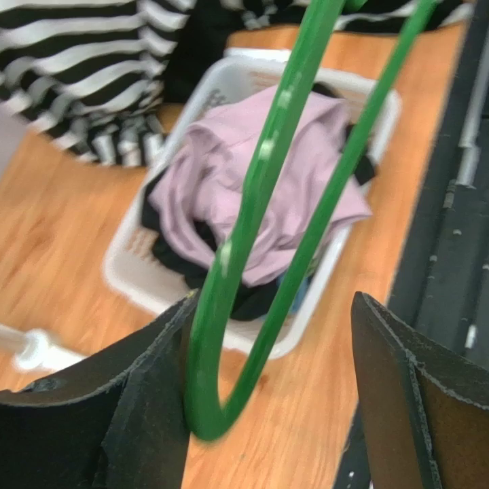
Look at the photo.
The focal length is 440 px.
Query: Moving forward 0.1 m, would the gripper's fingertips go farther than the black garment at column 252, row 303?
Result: no
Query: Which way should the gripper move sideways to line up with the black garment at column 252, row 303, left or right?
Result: left
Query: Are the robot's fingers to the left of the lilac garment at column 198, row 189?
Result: no
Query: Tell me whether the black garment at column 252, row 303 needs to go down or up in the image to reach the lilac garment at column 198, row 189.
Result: up
